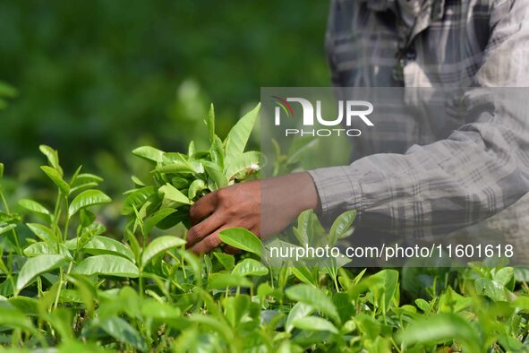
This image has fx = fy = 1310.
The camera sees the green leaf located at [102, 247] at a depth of 1582 millimeters.
